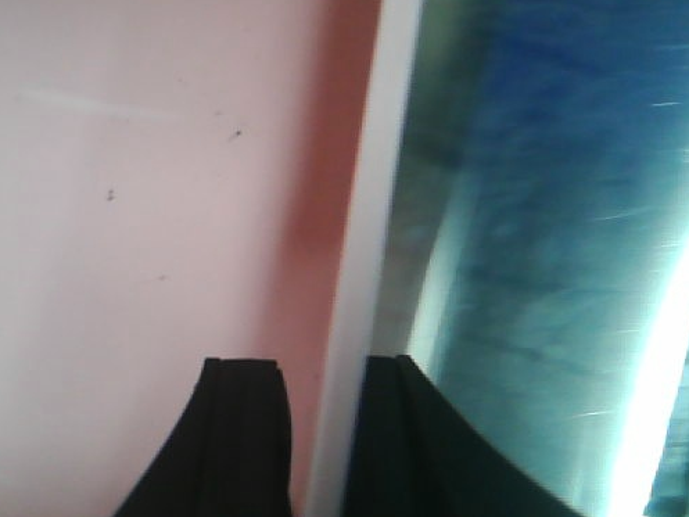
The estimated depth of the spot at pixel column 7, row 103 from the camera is 20 cm.
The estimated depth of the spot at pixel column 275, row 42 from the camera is 20 cm.
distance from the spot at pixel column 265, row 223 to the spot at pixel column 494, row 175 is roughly 7 cm
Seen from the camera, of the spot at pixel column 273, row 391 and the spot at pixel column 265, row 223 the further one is the spot at pixel column 265, row 223.
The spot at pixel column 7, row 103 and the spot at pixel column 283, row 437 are 16 cm apart.
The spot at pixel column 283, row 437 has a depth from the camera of 9 cm.
